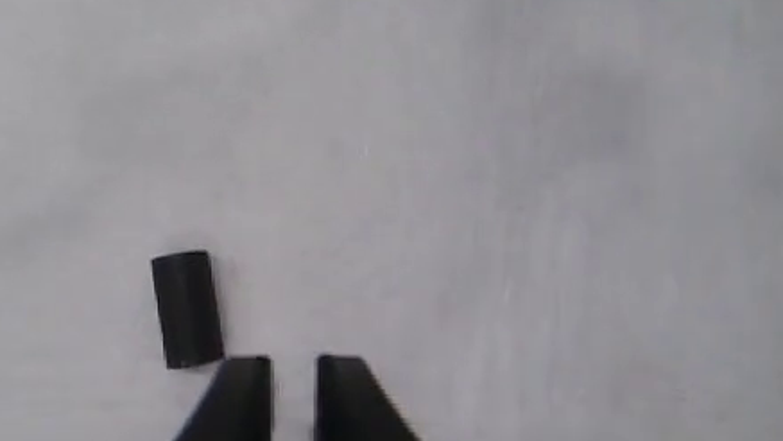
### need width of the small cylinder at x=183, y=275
1.8cm

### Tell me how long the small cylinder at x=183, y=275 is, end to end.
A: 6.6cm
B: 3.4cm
B: 3.4cm

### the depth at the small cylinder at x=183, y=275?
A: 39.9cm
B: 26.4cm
B: 26.4cm

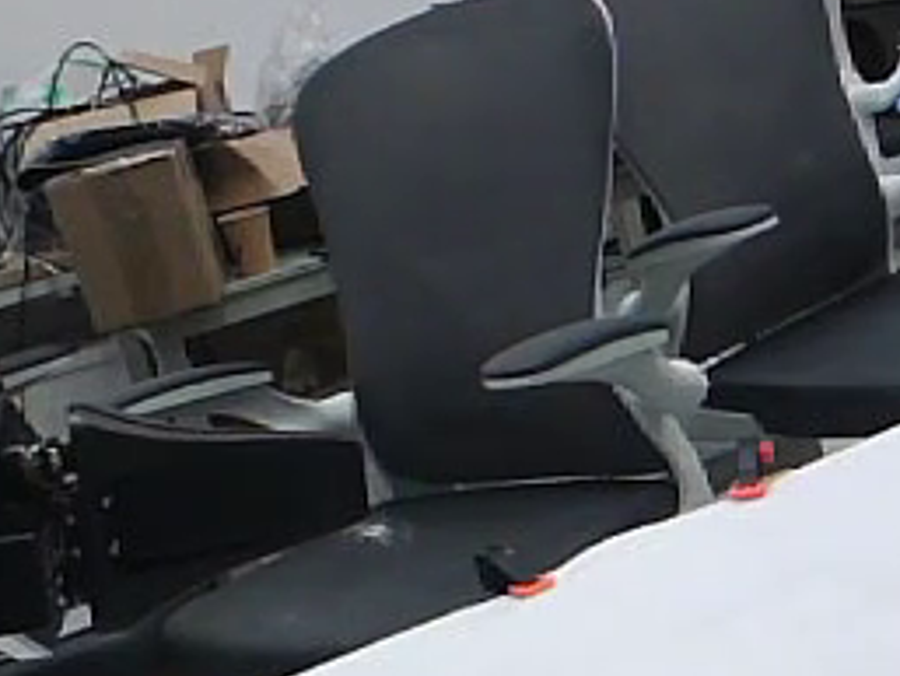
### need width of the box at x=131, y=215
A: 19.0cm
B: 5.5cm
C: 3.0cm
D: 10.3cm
A: 19.0cm

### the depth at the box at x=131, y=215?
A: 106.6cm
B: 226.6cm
B: 226.6cm

